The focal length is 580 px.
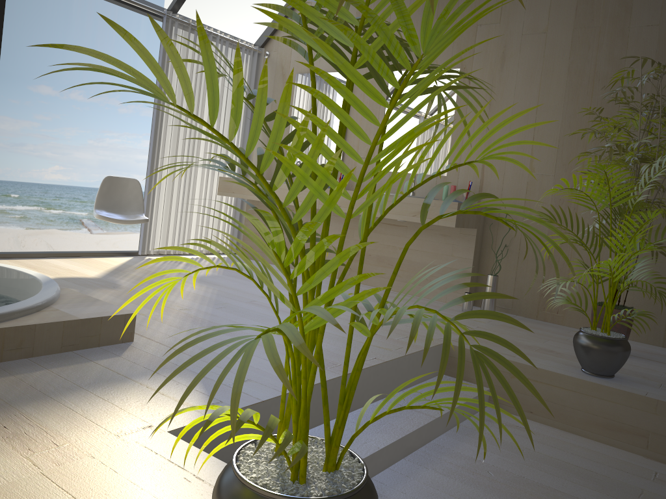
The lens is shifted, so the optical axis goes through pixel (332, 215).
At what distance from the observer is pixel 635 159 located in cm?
322

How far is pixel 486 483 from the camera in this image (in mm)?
2118

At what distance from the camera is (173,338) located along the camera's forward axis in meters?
2.59

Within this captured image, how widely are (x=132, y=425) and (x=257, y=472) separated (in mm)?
816

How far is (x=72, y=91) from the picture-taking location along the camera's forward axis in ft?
45.9

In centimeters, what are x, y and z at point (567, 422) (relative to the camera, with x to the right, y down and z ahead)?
(111, 99, 273)

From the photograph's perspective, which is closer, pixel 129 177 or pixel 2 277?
pixel 2 277

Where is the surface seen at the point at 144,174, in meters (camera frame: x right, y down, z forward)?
(-4.95, -1.07, 15.14)

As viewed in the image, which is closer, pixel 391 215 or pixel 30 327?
pixel 30 327

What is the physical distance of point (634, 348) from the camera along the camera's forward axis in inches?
140

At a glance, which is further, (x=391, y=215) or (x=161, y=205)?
(x=161, y=205)

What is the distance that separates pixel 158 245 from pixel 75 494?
12.7 ft

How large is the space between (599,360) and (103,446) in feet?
7.28

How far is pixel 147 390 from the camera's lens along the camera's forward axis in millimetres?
1924

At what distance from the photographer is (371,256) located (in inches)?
191

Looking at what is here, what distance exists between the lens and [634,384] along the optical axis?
2.71m

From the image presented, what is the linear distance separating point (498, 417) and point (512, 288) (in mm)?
3695

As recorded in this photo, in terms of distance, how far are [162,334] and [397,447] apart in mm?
1165

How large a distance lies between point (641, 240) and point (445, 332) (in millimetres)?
2145

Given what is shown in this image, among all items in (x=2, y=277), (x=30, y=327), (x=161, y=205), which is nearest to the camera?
(x=30, y=327)

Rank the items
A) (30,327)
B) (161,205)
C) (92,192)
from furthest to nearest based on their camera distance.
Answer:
1. (92,192)
2. (161,205)
3. (30,327)

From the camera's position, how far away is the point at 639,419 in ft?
8.38

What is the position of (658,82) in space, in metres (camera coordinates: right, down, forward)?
(2.13, -0.87, 3.76)
